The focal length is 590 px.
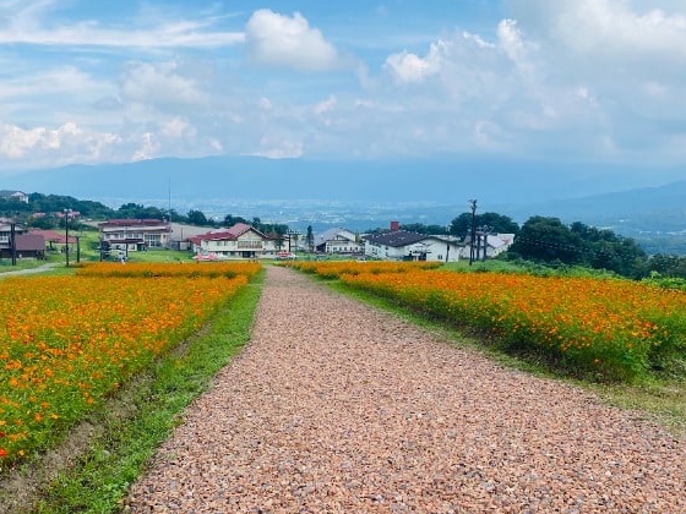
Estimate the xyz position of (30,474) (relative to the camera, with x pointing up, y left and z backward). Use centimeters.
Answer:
(-203, 292, -549)

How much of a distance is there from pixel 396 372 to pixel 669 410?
4.11 m

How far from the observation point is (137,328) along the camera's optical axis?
31.2 feet

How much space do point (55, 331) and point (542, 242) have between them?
59491mm

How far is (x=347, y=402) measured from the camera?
326 inches

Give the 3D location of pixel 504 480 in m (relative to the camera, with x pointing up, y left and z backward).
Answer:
(-2.11, -1.52, -5.56)

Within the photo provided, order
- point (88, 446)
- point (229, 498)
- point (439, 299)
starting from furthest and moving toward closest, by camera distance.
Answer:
point (439, 299)
point (88, 446)
point (229, 498)

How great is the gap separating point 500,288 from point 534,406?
8497 millimetres

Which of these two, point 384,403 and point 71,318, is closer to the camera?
point 384,403

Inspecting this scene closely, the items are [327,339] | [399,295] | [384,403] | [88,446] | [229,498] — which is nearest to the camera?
[229,498]

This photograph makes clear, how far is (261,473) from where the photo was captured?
5804 mm

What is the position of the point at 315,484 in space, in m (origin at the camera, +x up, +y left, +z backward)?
(-2.14, 0.26, -5.53)

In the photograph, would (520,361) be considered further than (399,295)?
No

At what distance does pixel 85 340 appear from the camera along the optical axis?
8812 mm

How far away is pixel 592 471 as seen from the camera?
578 centimetres

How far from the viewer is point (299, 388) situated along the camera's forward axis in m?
9.06

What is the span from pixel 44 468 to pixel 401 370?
6.05m

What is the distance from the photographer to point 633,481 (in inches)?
219

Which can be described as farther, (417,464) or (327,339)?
(327,339)

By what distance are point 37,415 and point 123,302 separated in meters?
8.01

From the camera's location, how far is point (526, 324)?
11622 millimetres

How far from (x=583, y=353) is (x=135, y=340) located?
7200 mm

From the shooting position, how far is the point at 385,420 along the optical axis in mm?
7430
